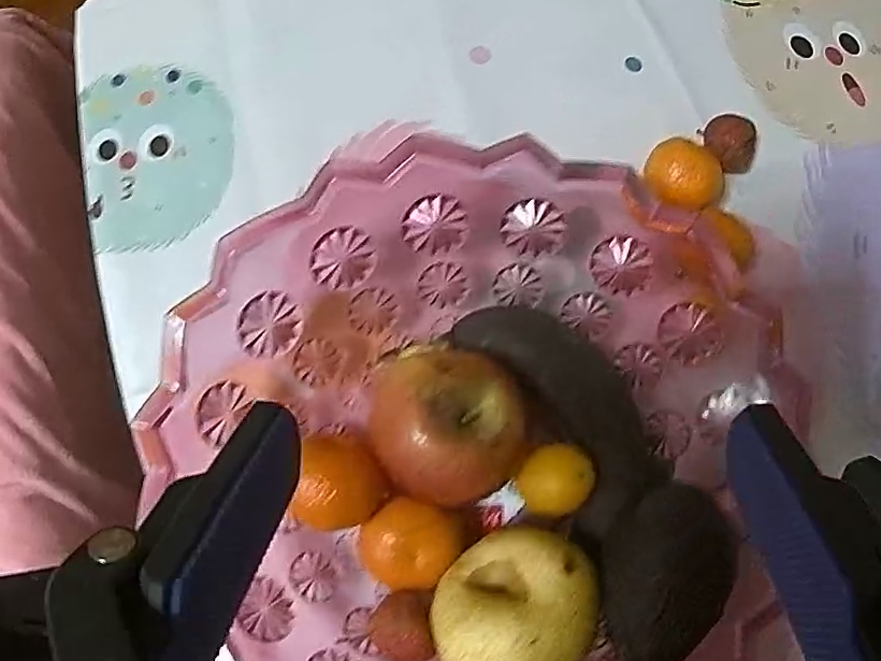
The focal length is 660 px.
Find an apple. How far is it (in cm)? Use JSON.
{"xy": [446, 426], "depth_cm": 25.0}
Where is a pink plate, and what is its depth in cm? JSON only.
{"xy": [404, 242], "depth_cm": 29.2}
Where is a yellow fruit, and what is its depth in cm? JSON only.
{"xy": [553, 479], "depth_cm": 26.2}
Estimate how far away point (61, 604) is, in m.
0.061
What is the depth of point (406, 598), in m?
0.248
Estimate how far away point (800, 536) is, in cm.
8.4
